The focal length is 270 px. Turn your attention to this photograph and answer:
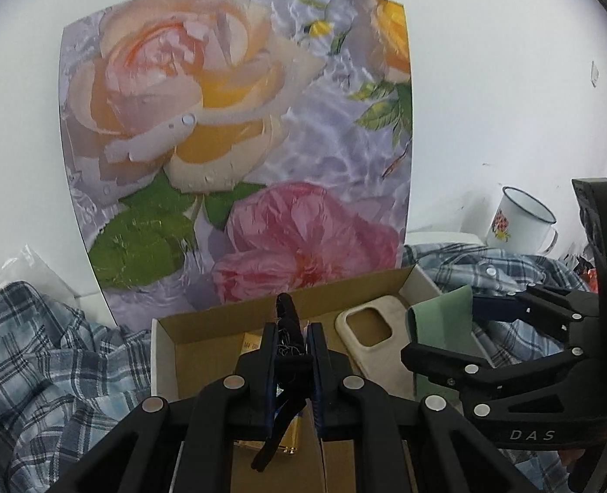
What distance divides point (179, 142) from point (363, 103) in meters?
0.144

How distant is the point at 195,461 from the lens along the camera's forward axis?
4.3cm

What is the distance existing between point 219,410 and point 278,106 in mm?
185

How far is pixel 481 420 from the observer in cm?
6.9

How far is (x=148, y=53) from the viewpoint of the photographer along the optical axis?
128 millimetres

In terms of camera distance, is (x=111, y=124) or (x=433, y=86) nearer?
(x=111, y=124)

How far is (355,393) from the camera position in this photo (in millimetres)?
71

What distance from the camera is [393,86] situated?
7.46 inches

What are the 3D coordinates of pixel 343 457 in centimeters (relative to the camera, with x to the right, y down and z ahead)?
(2.9, 14.4, 14.0)

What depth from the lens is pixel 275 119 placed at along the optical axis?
177 millimetres

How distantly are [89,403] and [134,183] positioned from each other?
0.173m

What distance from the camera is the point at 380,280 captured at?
235 millimetres

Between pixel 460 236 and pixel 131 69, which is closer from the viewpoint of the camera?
pixel 131 69

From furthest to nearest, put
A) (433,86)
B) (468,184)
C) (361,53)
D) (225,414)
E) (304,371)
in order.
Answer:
1. (468,184)
2. (433,86)
3. (361,53)
4. (304,371)
5. (225,414)

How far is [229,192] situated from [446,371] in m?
0.180

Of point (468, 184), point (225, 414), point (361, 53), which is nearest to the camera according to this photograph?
point (225, 414)

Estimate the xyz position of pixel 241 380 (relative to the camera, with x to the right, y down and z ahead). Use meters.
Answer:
(-0.019, 0.042, 0.075)

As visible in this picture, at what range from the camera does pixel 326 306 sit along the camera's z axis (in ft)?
0.748

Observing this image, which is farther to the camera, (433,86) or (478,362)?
(433,86)

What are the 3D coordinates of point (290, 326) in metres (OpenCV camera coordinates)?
(-0.006, 0.035, 0.113)

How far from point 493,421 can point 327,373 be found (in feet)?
0.235

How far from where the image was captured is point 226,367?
18.7 cm

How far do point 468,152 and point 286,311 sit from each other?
1.213 ft
